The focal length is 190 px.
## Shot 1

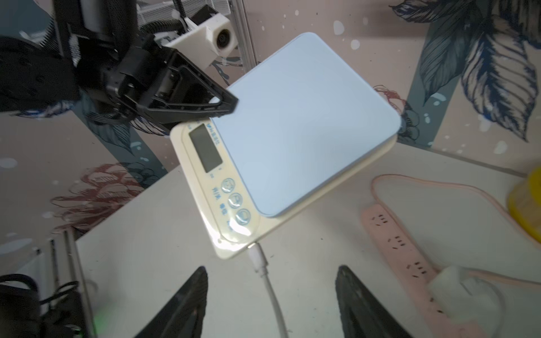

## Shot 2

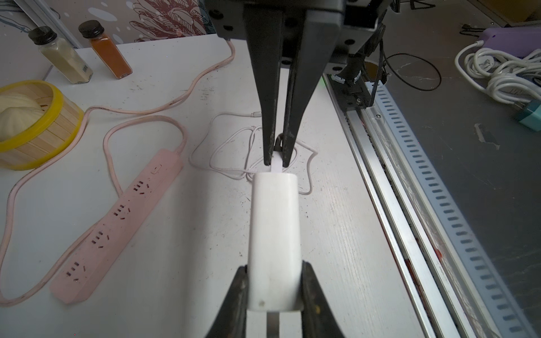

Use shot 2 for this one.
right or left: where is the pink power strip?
left
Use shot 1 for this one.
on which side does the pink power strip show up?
right
